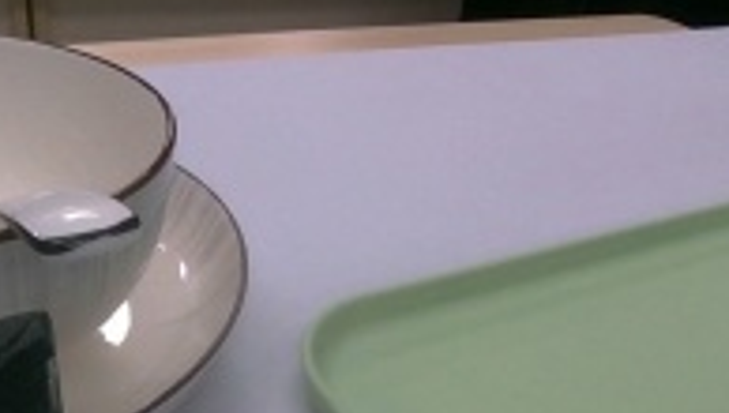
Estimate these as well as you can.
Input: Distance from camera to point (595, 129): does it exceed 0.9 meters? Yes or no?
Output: No.
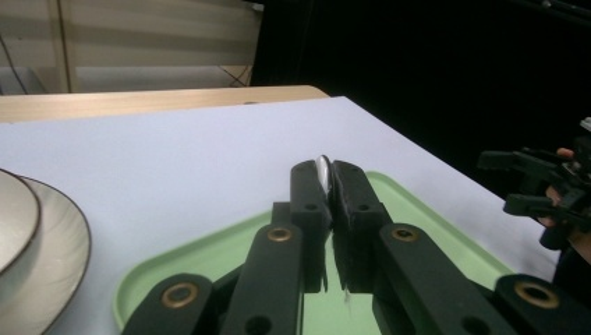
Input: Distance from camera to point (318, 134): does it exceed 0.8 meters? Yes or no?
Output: No.
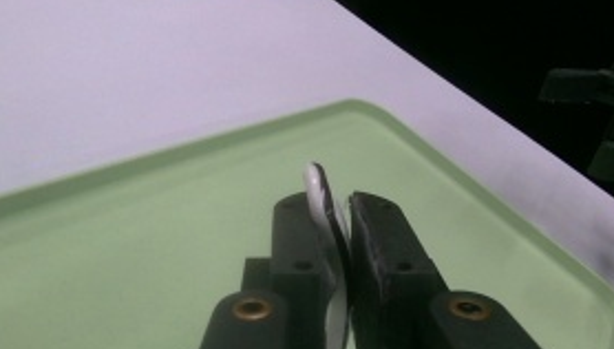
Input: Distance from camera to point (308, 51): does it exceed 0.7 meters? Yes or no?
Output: No.
